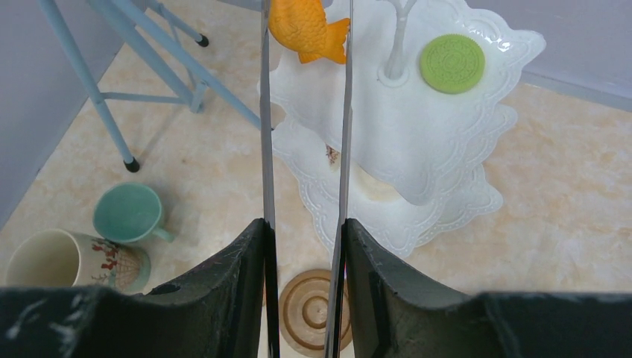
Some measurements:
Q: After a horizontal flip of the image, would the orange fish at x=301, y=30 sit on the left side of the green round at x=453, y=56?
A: no
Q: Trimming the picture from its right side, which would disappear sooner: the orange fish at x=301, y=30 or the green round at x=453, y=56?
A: the green round
